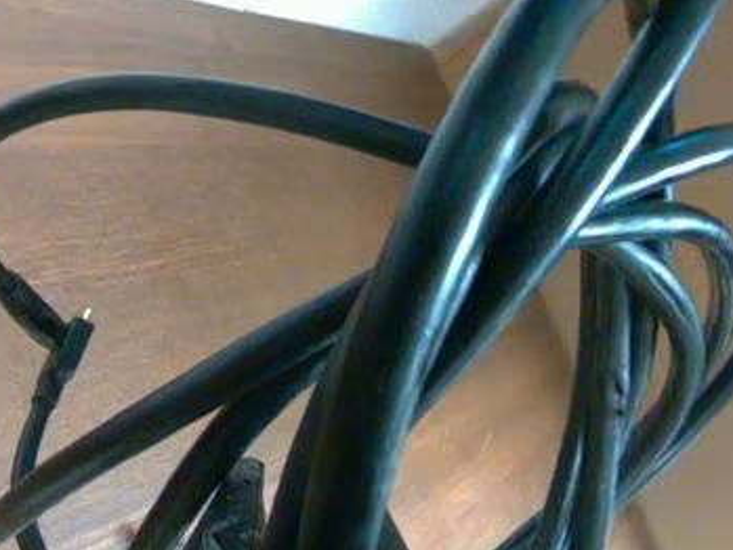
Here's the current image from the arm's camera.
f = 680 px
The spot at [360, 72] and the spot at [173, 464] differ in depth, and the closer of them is the spot at [173, 464].
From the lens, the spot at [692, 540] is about 87 cm away.
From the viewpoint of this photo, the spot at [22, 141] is 42 cm away.
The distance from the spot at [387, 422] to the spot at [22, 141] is 43 cm.
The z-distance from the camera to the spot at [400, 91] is 84 cm.
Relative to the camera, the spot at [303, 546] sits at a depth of 6 cm.
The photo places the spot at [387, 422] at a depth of 6 cm.
